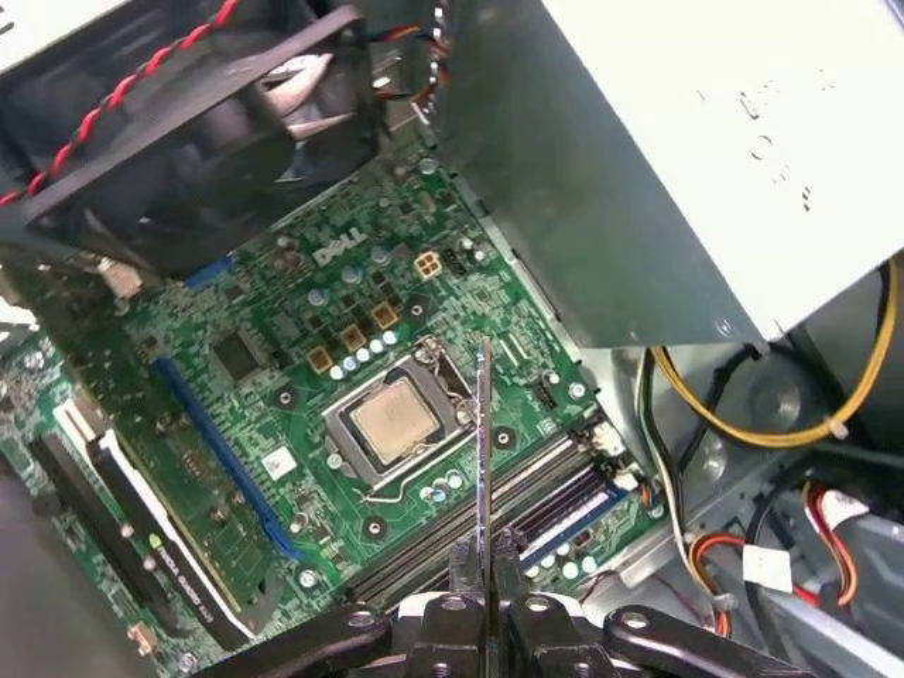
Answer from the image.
> Suppose I rotate this shot 90° counterclockwise to make it portrait. Will the processor socket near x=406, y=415 sit higher or lower in the frame than the black case fan?
higher
> Which vertical line of a 3x3 composition grid lies closer to the green motherboard near x=308, y=366: right or left?
left
> If this image were projected onto a thin screen and watched from in front of the screen, would the processor socket appear to the left or right of the black case fan?
right
> Of the right or left border of the picture, which does the green motherboard near x=308, y=366 sit nearer to?
left
